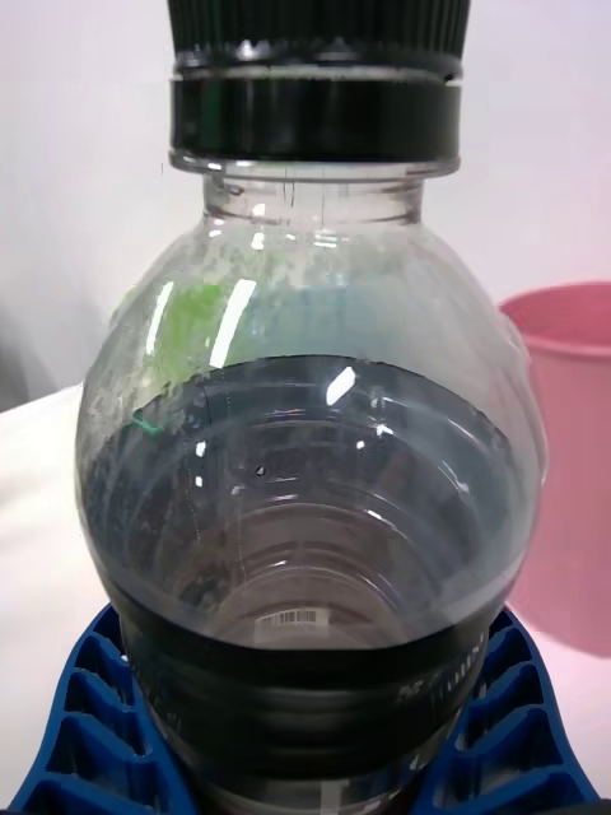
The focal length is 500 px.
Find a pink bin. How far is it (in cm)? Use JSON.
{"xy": [565, 581], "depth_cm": 33.1}
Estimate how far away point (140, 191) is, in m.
0.813
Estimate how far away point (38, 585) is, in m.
0.493
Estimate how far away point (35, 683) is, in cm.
38.7
